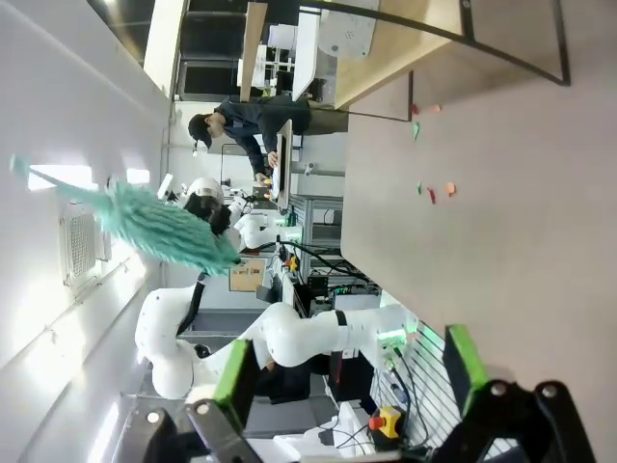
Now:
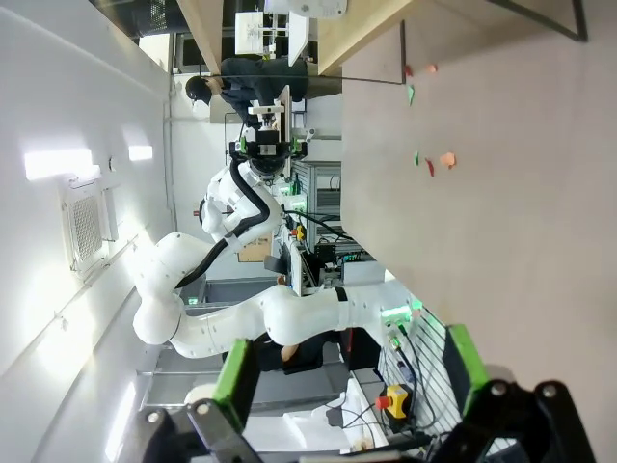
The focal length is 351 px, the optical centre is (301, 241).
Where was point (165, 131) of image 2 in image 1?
[162, 157]
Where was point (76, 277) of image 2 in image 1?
[68, 292]
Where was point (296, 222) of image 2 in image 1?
[290, 253]
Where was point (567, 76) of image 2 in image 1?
[553, 115]
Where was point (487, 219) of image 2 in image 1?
[483, 238]
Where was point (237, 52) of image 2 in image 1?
[239, 84]
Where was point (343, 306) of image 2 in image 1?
[342, 328]
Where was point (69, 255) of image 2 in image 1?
[63, 269]
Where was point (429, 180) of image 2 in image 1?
[430, 207]
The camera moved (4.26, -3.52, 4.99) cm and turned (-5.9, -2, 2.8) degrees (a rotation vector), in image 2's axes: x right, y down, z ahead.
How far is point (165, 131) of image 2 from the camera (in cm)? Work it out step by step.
In image 1: (162, 157)
Lens distortion: too large to triangulate
Estimated depth ≈ 526.9 cm
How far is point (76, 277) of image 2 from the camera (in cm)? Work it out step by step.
In image 1: (68, 292)
Lens distortion: too large to triangulate
Estimated depth ≈ 241.7 cm
